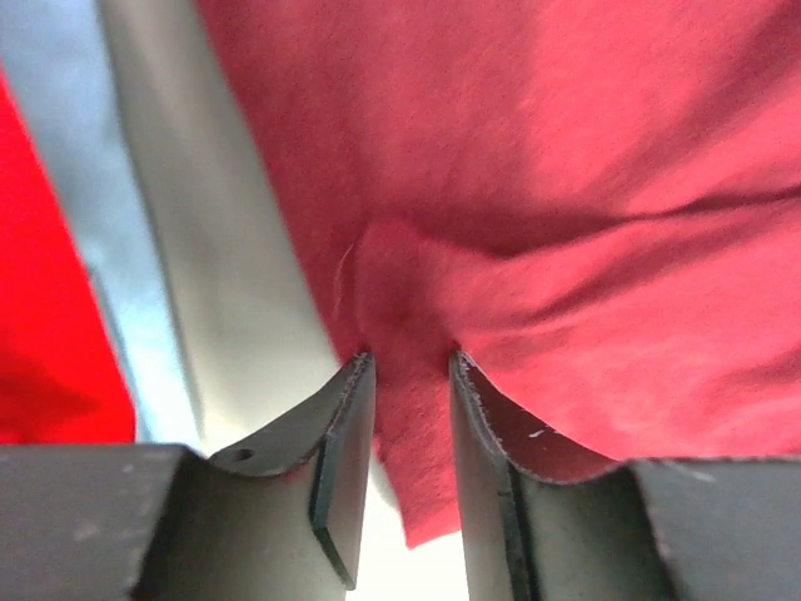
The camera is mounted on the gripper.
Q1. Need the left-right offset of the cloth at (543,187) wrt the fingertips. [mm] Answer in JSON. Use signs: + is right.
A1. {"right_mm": 35}

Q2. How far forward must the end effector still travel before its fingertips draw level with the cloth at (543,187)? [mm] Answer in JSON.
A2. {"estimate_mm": 26}

